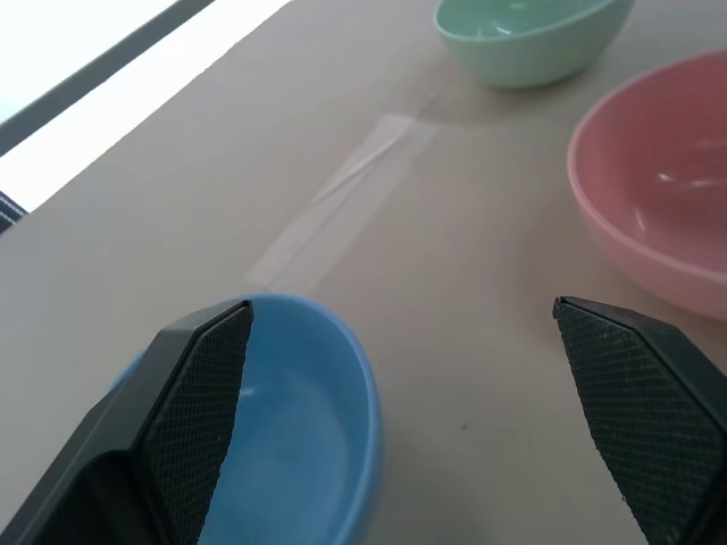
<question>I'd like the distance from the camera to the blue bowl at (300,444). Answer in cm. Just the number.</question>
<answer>20.8</answer>
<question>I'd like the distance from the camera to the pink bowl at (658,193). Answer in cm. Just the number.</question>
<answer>22.4</answer>
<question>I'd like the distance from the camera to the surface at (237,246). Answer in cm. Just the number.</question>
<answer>34.4</answer>
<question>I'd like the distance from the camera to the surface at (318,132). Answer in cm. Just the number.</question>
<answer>40.1</answer>
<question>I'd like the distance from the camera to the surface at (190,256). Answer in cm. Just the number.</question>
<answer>36.1</answer>
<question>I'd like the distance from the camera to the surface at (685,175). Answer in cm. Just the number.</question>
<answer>22.4</answer>
